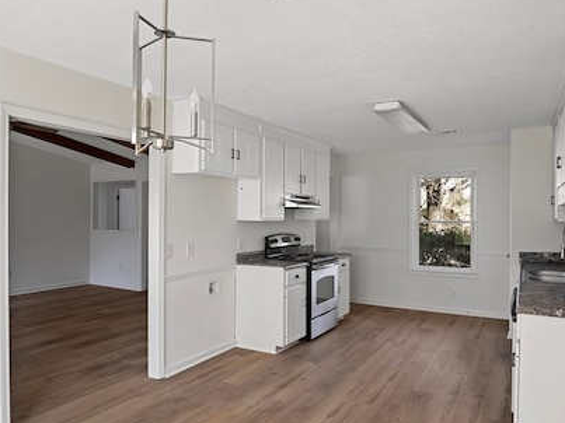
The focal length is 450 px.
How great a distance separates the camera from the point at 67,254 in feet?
29.1

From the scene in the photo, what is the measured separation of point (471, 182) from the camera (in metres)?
6.45

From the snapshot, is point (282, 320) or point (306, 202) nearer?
point (282, 320)

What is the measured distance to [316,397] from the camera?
355 centimetres

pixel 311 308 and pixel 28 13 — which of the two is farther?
pixel 311 308

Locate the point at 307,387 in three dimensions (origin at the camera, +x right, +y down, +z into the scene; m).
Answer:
(0.21, 1.46, 3.75)

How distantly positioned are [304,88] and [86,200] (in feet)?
23.4

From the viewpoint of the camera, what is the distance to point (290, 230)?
6003 millimetres

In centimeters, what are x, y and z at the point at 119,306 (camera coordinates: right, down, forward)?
(-257, 150, 716)

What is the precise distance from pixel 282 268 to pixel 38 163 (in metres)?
6.06

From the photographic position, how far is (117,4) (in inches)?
85.9

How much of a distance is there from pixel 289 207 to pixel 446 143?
248cm

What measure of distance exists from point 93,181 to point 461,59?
26.9 feet

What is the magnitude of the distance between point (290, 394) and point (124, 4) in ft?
9.70

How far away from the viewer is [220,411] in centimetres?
328

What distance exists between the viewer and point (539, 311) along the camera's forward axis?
99.4 inches

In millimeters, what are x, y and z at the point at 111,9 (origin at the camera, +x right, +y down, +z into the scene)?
(-840, -996, 2228)

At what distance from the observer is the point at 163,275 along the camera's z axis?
3.86m

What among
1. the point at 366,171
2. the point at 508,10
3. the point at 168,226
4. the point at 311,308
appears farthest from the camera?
the point at 366,171

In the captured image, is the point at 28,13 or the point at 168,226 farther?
the point at 168,226

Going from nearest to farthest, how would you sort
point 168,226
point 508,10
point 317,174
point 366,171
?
point 508,10, point 168,226, point 317,174, point 366,171

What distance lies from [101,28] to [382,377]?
135 inches

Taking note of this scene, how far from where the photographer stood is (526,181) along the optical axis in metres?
5.05
